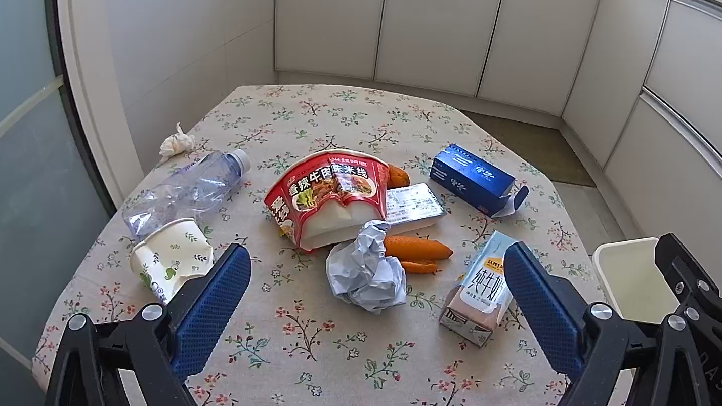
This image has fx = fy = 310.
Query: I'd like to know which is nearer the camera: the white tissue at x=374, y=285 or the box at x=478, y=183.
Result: the white tissue
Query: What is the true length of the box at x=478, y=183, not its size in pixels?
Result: around 0.125 meters
